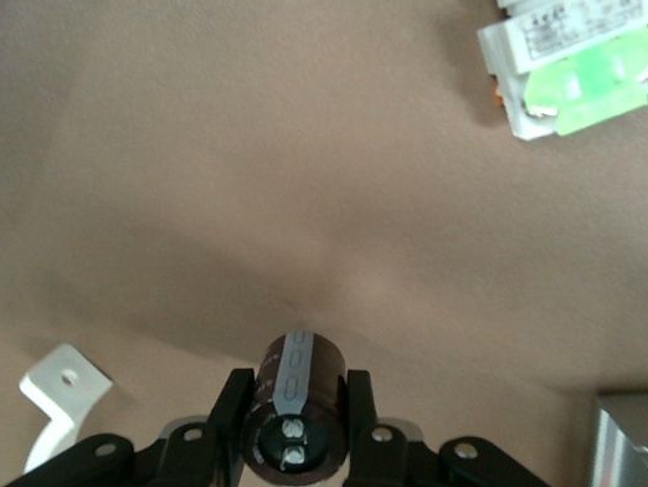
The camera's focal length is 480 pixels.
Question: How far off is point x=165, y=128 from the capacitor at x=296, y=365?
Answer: 8.9 centimeters

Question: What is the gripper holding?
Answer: It is holding a brown cylindrical capacitor with a grey stripe and two metal terminals.

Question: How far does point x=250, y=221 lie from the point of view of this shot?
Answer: 17.1 centimeters

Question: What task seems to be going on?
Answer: The gripper seems to be picking up or moving an electronic component among other parts.

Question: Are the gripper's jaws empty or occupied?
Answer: occupied

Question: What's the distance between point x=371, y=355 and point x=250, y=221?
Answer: 7.0 centimeters

